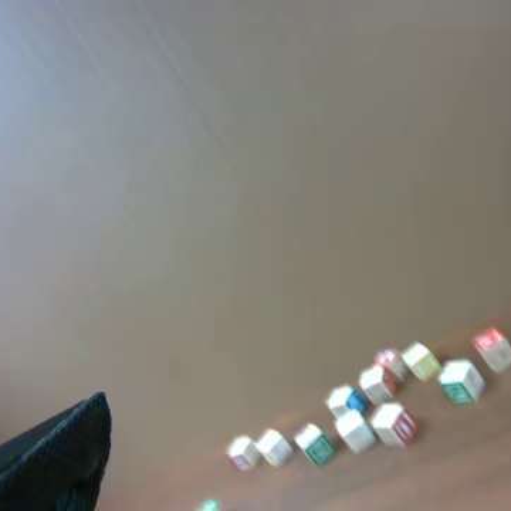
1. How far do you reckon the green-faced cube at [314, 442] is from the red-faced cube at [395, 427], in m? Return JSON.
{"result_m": 0.116}
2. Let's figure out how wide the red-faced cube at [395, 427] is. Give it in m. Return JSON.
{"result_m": 0.048}
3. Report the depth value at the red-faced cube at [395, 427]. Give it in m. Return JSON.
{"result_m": 0.476}
